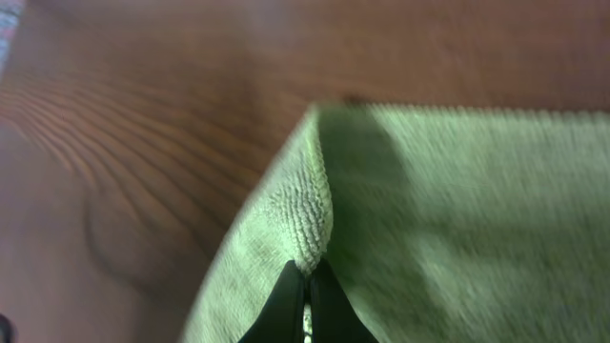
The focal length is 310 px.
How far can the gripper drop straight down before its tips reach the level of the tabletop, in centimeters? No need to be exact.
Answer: 3cm
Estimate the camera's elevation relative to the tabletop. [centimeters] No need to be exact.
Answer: 11cm
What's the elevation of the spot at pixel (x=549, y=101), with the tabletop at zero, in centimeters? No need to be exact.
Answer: 0cm
